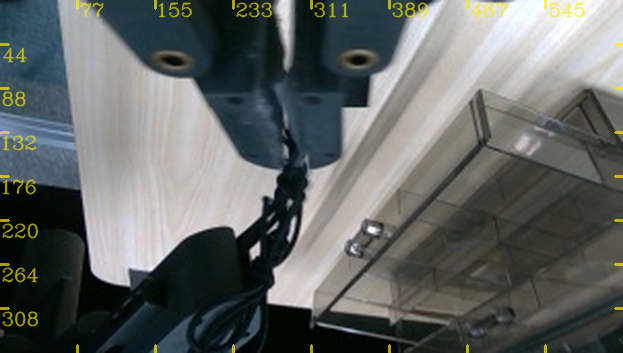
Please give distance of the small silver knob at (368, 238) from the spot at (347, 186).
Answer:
Just about 5.0 cm.
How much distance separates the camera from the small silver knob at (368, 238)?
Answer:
Depth: 27.2 cm.
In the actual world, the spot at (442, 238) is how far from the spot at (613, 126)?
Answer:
They're about 15.2 cm apart.
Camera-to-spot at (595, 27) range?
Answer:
Approximately 20.5 cm.
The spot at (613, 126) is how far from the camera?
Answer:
21.1 cm from the camera.
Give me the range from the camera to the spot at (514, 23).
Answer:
Close to 20.5 cm.
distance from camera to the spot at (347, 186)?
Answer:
31.1 cm.
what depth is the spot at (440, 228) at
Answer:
I'd estimate 34.7 cm.
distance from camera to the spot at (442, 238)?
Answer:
About 33.5 cm.
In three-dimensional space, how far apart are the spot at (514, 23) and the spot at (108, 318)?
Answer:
approx 20.4 cm
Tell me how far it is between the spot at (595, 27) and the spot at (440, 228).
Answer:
I'd say 18.4 cm.
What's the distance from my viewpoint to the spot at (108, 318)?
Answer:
I'd estimate 10.4 cm.
